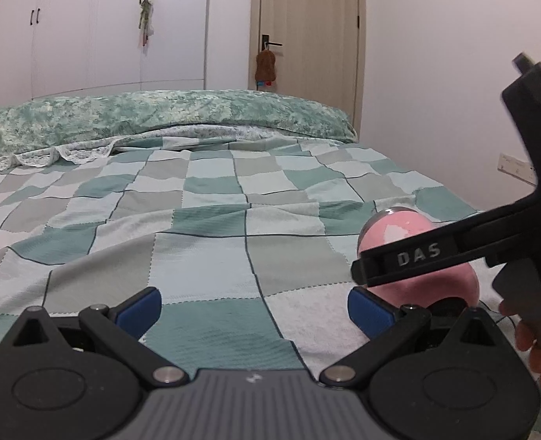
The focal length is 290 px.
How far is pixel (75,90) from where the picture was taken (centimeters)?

152.5

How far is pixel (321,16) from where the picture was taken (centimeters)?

176.3

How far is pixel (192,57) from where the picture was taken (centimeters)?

168.1

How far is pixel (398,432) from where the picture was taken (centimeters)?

4.1

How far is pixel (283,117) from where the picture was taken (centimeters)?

85.5

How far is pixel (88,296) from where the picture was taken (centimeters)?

21.3

